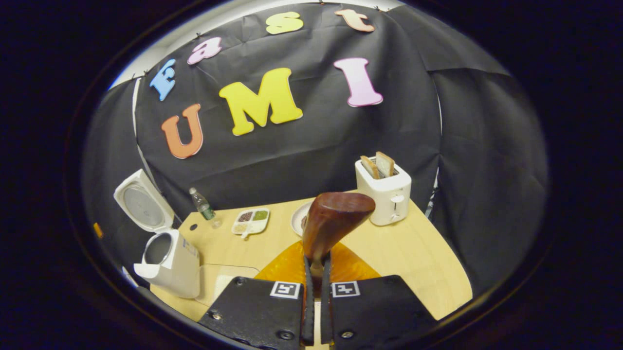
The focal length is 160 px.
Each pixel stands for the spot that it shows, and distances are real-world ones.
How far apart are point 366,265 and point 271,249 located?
43.3 cm

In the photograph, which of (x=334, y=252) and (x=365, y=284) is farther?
(x=334, y=252)

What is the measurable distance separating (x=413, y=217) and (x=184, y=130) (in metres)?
1.148

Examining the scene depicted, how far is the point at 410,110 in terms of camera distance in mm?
615

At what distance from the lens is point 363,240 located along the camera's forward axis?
1.328ft

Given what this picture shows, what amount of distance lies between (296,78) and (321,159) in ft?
1.507

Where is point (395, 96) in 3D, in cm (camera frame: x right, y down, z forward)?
(40.4, -46.1, 59.1)

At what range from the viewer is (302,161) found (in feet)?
2.396

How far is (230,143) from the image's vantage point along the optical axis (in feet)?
2.224

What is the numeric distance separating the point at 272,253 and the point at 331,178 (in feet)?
1.602

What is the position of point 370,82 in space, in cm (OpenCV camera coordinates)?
(26.8, -51.3, 57.3)

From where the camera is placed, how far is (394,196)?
371 mm

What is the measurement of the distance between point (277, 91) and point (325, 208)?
2.353 feet

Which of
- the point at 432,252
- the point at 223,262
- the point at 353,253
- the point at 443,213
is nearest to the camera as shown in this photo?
the point at 353,253

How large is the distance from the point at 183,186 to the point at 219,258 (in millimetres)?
627

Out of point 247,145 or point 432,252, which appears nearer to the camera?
point 432,252

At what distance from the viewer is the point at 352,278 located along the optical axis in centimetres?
7.7

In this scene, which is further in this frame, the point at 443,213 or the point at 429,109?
the point at 443,213

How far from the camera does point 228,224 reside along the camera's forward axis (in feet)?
1.975

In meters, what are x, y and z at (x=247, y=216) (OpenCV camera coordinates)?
(-0.290, 0.185, 0.618)

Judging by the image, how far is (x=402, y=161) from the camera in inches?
29.13

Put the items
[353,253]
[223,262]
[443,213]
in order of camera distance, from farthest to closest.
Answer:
[443,213] → [223,262] → [353,253]

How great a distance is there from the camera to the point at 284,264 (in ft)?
0.312
